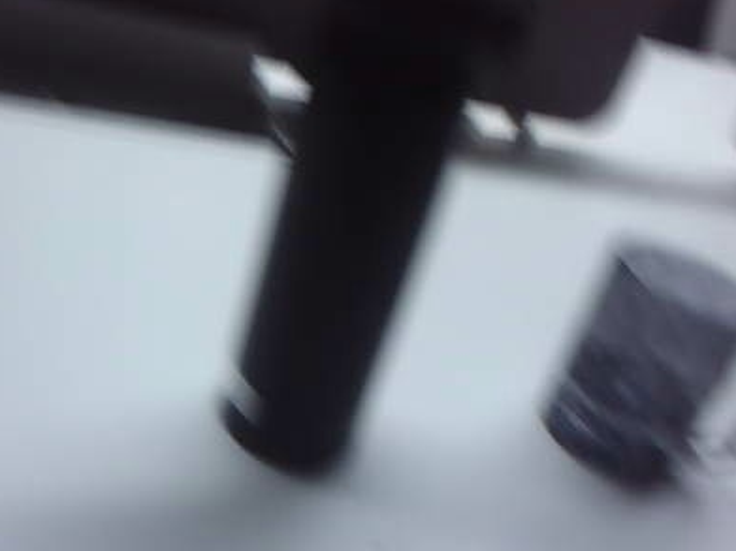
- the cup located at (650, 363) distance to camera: 40.9 cm
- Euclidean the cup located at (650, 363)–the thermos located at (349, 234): 17.6 cm
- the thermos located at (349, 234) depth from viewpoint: 31.5 cm
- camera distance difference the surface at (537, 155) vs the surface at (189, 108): 20.2 cm
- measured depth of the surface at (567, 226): 74.7 cm
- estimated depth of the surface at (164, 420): 36.5 cm
